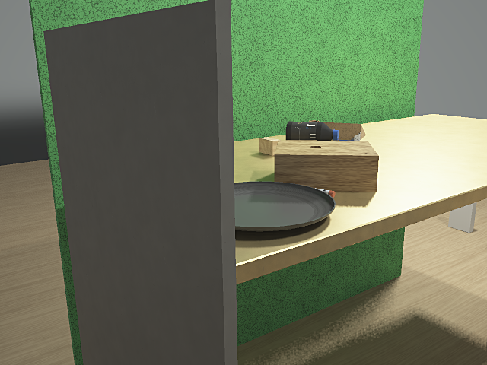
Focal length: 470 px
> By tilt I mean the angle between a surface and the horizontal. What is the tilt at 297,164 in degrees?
90
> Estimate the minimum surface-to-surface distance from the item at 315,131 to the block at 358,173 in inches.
10.6
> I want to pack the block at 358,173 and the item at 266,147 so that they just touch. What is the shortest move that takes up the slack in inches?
6.4
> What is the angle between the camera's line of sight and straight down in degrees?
75
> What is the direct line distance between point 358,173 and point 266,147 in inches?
15.6
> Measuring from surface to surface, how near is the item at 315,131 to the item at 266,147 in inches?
3.1
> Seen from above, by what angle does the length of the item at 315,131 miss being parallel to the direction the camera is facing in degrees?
71
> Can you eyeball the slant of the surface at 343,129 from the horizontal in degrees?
90
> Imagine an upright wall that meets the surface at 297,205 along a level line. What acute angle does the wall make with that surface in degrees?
90
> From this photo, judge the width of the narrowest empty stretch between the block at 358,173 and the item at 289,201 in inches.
0.4
